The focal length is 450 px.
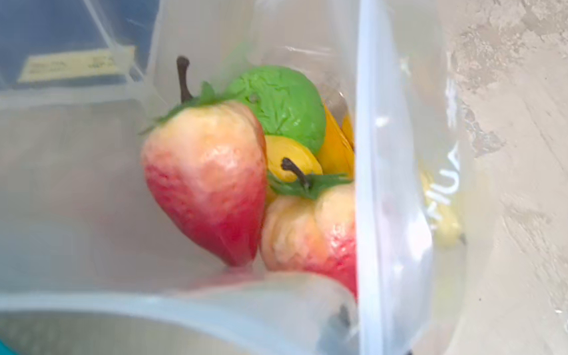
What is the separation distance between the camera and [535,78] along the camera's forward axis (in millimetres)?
376

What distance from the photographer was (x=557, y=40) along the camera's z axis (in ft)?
1.263

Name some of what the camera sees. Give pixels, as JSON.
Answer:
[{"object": "whitish zipper", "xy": [365, 131]}, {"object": "food", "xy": [230, 177]}]

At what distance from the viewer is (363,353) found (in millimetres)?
80

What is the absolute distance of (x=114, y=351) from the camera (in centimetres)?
35.4

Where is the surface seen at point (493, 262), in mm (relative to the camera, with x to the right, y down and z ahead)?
(158, 60, 331)

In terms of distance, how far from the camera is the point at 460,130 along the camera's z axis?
14.49 inches

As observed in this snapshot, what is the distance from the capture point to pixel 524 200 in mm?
342

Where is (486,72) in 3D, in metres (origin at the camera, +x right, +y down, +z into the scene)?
(0.188, -0.090, 0.384)

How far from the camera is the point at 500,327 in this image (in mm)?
317

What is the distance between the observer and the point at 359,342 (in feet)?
0.273
